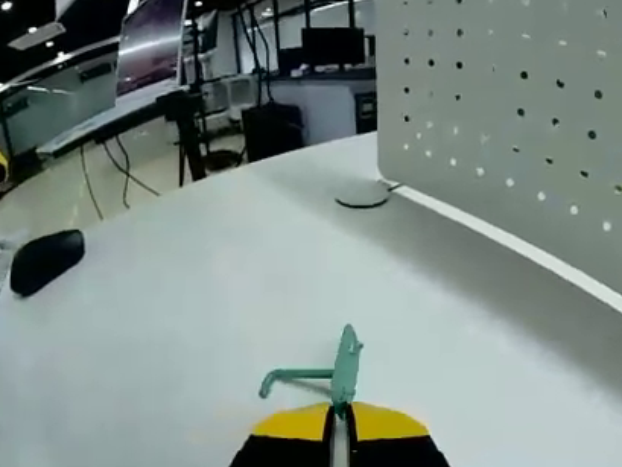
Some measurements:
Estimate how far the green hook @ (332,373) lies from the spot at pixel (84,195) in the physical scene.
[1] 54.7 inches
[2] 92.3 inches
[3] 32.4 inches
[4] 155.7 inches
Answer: 4
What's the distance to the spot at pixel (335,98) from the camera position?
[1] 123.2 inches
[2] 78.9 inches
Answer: 2
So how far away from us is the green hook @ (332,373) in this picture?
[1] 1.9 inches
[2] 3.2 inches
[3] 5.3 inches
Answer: 3
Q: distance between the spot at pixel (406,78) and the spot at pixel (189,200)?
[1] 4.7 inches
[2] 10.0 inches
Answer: 2
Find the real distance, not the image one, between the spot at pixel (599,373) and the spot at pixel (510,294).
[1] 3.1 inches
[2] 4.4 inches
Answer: 1
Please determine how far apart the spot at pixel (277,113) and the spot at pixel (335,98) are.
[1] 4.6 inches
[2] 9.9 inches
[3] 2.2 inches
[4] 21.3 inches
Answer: 4
